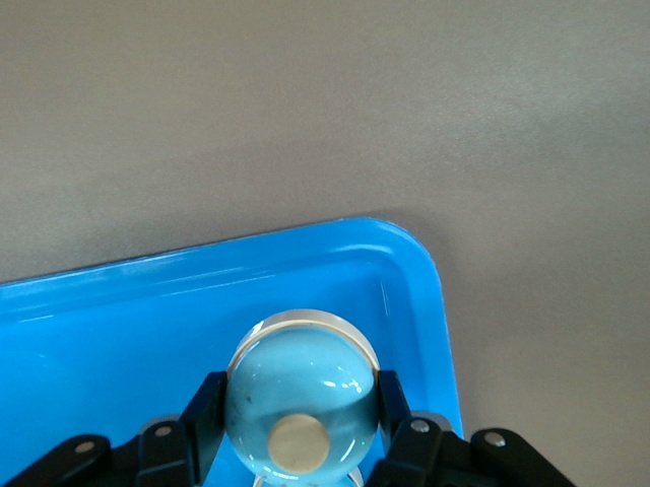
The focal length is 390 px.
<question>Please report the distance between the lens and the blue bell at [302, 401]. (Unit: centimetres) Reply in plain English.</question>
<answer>About 12.9 cm from the camera.</answer>
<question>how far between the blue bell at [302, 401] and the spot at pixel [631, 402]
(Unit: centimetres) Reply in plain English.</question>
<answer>The distance is about 20.4 cm.</answer>
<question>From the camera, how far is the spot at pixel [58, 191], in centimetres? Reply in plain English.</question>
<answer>The camera is 21.1 cm from the spot at pixel [58, 191].</answer>
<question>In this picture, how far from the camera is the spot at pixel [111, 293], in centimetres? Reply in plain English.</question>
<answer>Looks like 18.7 cm.</answer>
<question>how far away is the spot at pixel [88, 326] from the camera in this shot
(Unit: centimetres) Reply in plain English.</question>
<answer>Close to 21.5 cm.</answer>
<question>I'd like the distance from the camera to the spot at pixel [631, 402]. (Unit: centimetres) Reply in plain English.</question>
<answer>It's about 21.9 cm away.</answer>
